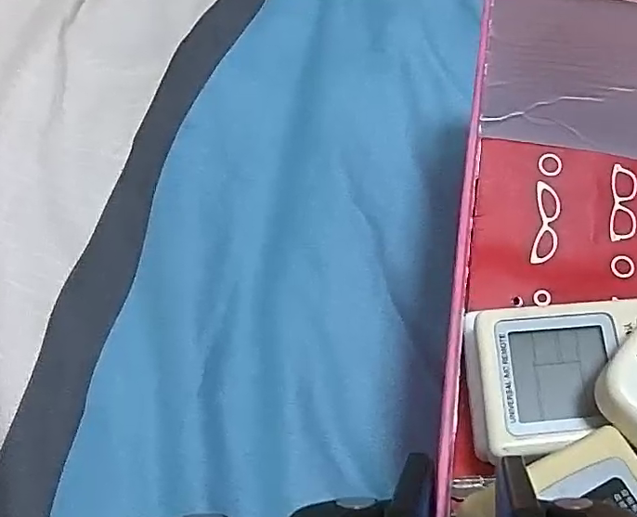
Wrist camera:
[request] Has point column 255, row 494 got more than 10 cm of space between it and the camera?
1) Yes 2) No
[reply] 1
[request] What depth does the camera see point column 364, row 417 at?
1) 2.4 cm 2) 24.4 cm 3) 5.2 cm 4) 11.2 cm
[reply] 2
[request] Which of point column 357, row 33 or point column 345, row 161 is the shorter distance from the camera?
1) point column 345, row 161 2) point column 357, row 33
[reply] 1
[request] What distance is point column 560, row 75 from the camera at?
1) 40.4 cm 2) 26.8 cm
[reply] 2
